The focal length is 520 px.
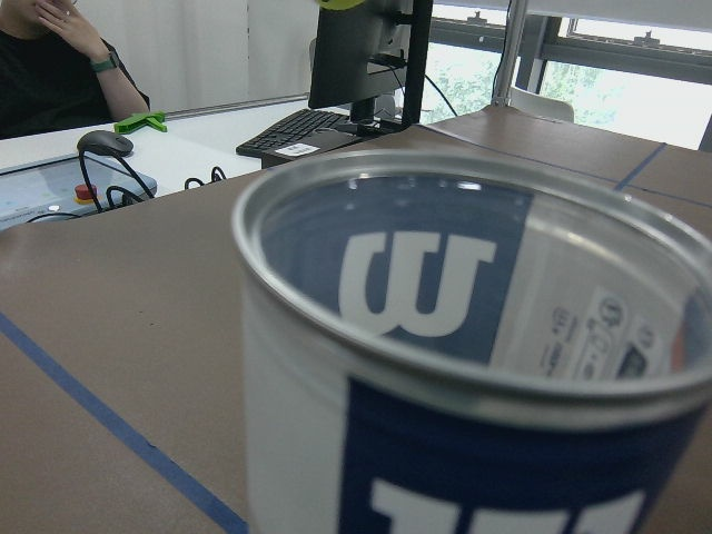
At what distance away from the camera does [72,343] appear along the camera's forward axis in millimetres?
370

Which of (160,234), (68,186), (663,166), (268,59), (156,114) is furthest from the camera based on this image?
(268,59)

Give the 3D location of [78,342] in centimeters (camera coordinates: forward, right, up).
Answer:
(37.1, -20.0, -5.3)

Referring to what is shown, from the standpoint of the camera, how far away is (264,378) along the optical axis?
5.67 inches

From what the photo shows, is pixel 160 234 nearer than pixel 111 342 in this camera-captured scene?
No

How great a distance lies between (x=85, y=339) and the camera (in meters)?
0.375

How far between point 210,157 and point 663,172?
2.818 feet

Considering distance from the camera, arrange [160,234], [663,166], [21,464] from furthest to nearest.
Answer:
[663,166], [160,234], [21,464]

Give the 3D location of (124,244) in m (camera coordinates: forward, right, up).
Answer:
(0.504, -0.226, 0.024)

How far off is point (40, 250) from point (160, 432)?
271 mm

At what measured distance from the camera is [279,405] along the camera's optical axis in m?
0.141

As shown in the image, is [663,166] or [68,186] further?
[663,166]

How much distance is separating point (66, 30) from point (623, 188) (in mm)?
1337

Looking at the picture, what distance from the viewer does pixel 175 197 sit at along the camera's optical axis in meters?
0.617

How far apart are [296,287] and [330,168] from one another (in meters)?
0.060

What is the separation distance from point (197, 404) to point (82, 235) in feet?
0.908

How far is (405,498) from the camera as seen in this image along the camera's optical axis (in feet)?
0.413

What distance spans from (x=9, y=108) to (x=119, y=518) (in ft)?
4.557

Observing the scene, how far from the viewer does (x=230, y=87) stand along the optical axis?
2.289 meters

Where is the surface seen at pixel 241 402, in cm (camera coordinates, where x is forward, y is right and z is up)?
(33.4, -7.4, -8.6)

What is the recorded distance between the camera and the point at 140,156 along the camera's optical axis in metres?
1.044

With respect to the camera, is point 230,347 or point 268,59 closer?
point 230,347

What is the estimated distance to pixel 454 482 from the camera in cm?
11.6
